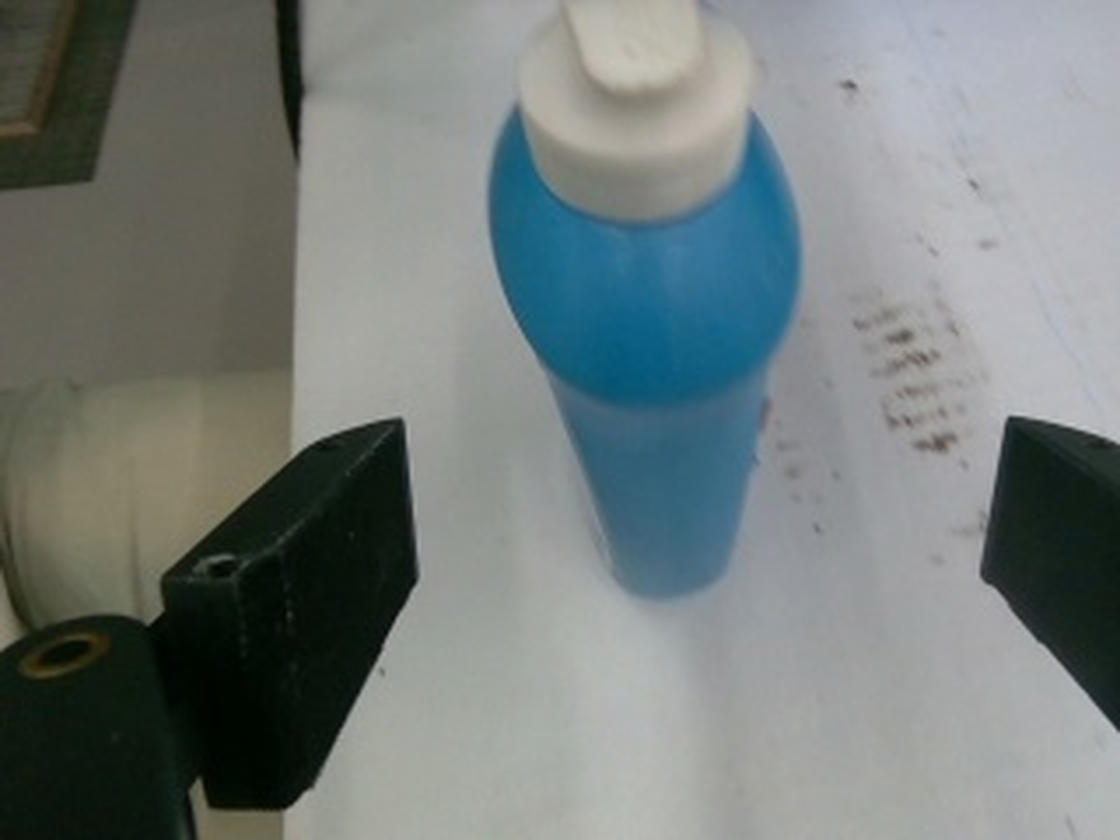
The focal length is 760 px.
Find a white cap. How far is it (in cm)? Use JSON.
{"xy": [638, 68], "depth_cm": 9.2}
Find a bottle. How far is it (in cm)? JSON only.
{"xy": [642, 208], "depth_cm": 10.4}
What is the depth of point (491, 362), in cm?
30.1
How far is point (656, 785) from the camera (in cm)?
23.6
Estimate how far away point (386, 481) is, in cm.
9.0
